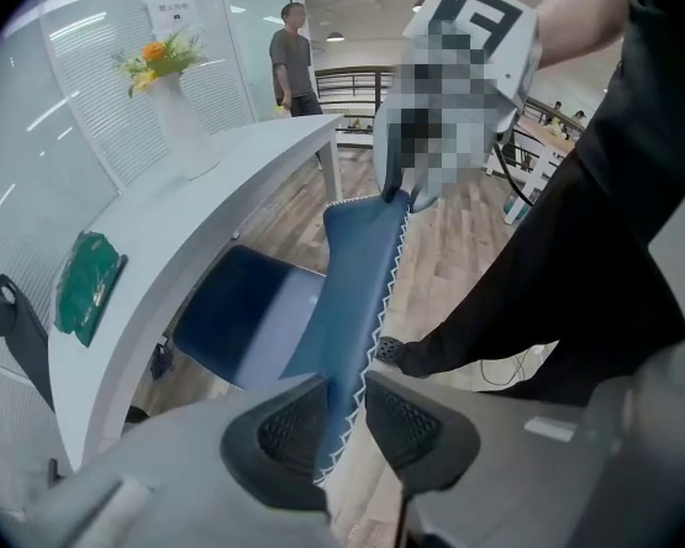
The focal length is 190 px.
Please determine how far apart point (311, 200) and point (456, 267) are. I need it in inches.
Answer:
Roughly 48.1in.
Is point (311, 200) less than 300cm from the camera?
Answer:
Yes.
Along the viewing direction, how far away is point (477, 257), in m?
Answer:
Roughly 1.056m.
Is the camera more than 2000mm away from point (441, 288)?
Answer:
No.
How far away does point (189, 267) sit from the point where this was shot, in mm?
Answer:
Roughly 234mm.
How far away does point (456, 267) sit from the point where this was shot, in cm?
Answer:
Roughly 102.8cm.
